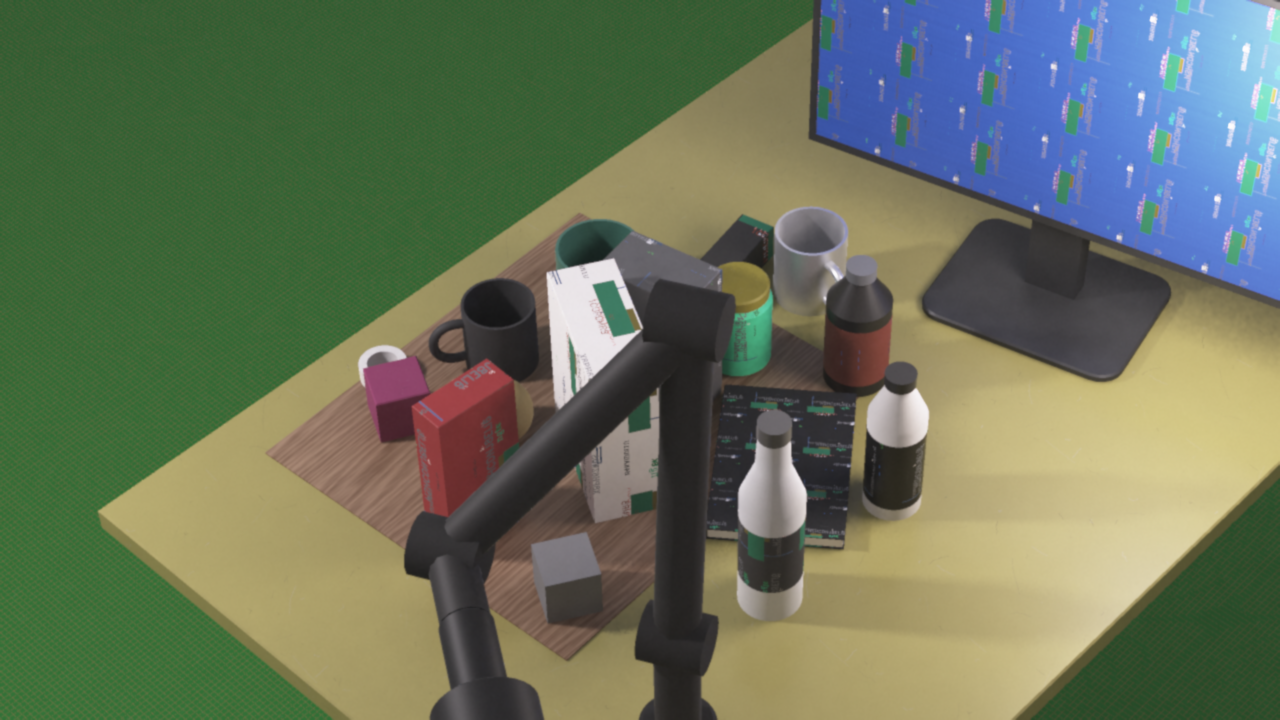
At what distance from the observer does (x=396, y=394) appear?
94.91 inches

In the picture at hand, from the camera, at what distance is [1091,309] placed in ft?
8.341

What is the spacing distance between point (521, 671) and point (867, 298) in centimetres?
49.5

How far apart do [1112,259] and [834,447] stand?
40.6cm

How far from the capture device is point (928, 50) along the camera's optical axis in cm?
243.1

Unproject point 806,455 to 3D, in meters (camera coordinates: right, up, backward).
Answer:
(0.160, -0.092, -2.398)

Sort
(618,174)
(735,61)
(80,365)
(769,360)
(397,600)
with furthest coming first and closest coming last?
(735,61) > (80,365) > (618,174) > (769,360) > (397,600)

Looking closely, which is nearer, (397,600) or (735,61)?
(397,600)

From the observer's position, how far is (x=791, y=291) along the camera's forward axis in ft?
8.337

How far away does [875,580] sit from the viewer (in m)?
2.306

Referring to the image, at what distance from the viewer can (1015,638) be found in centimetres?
225.5

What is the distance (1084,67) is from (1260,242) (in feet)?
0.777

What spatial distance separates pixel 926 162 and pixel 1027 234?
168 mm

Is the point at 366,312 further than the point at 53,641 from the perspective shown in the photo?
Yes

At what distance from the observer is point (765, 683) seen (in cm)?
222.4

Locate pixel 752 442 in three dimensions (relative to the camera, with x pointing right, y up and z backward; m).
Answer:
(0.109, -0.080, -2.411)

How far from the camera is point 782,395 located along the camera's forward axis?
2456 millimetres
